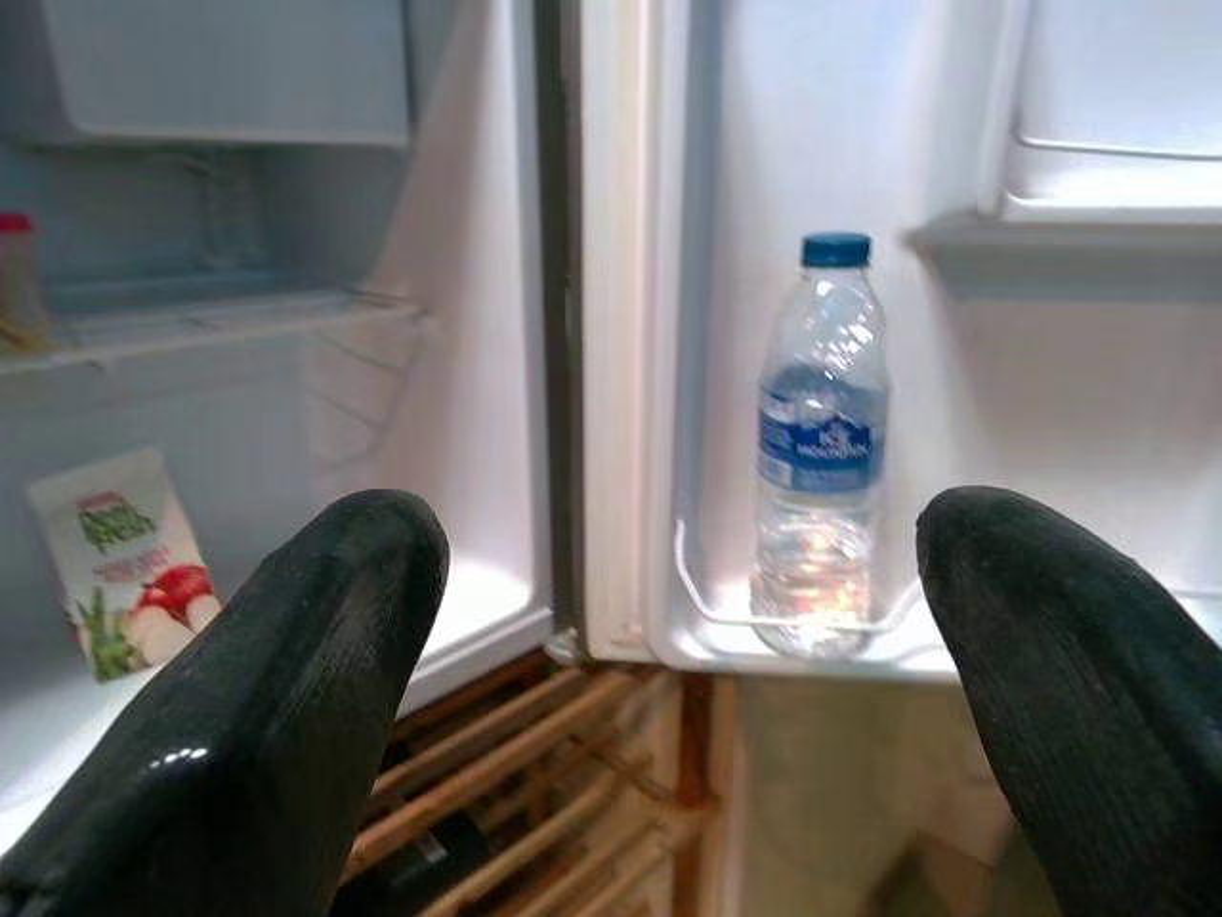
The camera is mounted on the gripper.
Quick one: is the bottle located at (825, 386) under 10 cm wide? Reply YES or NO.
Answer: YES
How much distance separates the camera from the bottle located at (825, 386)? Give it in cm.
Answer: around 35 cm
